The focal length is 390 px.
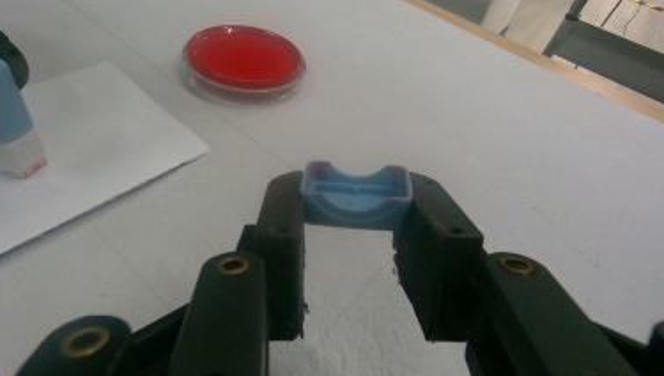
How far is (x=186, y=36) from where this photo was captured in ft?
0.910

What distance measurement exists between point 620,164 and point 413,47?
184 mm

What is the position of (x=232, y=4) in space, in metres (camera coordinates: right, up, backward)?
(-0.087, 0.161, -0.331)

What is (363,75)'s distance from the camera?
0.961 feet

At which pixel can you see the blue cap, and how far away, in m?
(355, 195), 0.080 m

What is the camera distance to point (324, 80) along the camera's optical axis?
0.276m

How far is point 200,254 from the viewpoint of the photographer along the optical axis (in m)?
0.159

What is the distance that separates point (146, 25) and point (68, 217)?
18.4cm

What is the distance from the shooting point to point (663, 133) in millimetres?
330

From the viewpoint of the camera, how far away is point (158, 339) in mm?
64

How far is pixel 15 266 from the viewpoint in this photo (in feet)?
0.451

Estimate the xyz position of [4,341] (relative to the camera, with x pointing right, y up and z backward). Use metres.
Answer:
(-0.107, -0.050, -0.121)

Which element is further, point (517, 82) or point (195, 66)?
point (517, 82)

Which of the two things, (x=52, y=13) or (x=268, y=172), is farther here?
(x=52, y=13)

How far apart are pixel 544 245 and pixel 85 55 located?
0.962ft

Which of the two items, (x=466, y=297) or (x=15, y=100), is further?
(x=15, y=100)

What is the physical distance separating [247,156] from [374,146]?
0.256 ft

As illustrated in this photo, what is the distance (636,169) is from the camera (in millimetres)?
282
